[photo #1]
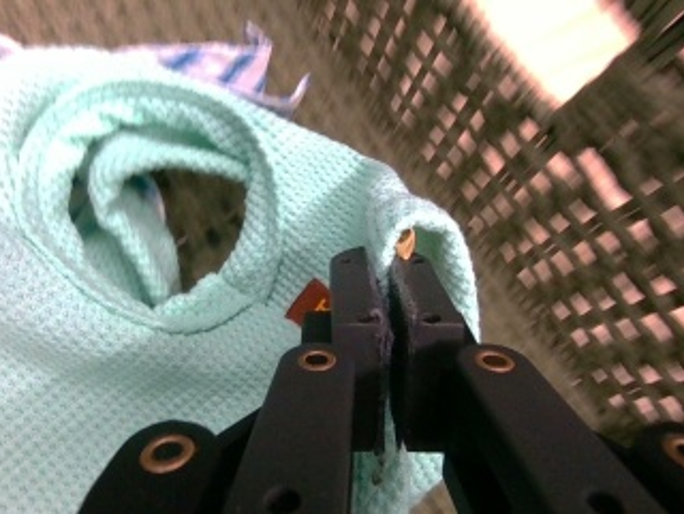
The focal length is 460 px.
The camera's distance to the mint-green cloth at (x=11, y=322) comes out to 4.9 inches.
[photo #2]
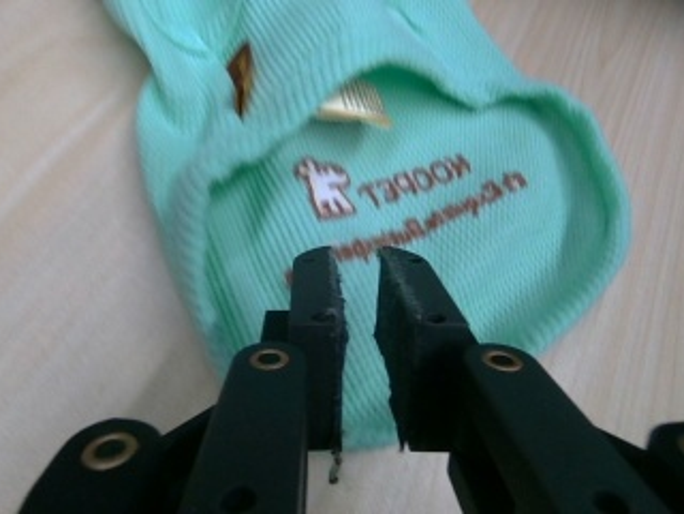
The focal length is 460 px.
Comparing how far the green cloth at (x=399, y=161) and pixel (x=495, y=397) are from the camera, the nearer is pixel (x=495, y=397).
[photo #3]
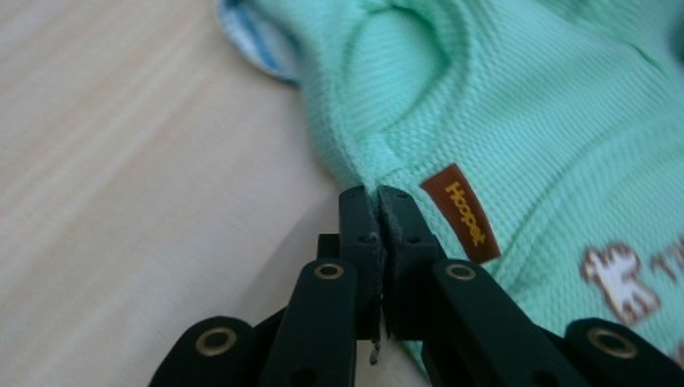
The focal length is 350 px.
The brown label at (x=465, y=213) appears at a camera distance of 3.7 inches.
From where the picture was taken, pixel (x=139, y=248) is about 4.3 inches away.
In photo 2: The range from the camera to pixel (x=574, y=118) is 7.4 inches.
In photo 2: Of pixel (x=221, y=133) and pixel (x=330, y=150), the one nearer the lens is pixel (x=221, y=133).
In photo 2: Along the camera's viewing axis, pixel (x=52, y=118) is 5.7 inches out.
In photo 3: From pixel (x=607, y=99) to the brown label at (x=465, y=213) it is 2.9 inches.
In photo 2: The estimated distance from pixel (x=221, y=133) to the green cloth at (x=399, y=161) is 2.5 inches.
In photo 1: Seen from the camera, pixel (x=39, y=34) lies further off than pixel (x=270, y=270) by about 1.1 inches.
